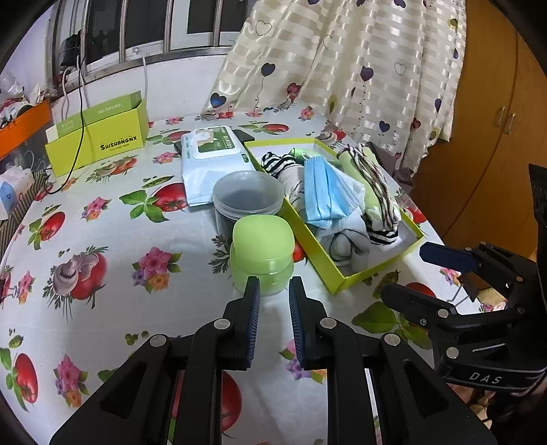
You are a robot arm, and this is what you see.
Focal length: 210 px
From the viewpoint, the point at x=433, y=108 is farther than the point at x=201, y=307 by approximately 38 centimeters.
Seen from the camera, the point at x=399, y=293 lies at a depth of 11 centimeters.
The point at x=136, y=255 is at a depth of 20 centimeters.
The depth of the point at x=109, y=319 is 14 centimeters.
